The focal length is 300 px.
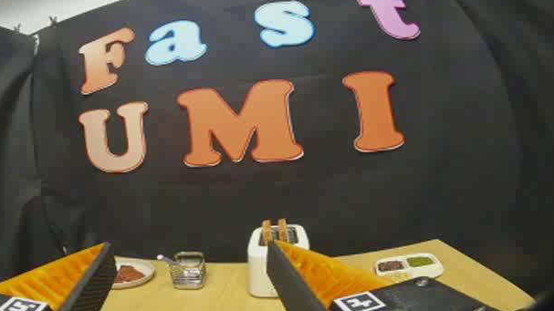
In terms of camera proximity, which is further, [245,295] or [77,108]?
[77,108]

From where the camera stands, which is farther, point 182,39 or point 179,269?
point 182,39

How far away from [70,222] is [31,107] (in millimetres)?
722

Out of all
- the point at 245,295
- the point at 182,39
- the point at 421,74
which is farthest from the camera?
the point at 182,39

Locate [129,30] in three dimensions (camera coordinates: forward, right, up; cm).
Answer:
(101.7, -57.3, 60.0)

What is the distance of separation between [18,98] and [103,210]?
0.806m

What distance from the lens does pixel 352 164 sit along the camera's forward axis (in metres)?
0.869

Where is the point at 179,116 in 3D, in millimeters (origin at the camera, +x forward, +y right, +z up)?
(973, -330, 155)

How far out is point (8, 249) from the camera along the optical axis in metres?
0.885

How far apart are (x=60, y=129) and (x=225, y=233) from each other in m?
0.935

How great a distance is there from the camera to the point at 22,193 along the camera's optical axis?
1001 millimetres

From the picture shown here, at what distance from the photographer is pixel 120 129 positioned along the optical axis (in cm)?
102.9

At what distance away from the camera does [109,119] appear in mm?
1037

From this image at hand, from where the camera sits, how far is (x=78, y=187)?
1089 mm

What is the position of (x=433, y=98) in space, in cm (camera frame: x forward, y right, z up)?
(81.4, 49.5, 18.0)

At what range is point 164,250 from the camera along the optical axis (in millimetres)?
1004

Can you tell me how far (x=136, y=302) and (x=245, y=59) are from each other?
2.872 feet

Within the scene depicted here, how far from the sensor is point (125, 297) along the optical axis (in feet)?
2.054

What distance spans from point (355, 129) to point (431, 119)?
25.2 centimetres

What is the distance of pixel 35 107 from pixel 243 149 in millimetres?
1137

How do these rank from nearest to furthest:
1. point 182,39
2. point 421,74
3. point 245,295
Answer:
point 245,295 → point 421,74 → point 182,39

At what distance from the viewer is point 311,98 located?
0.881 m
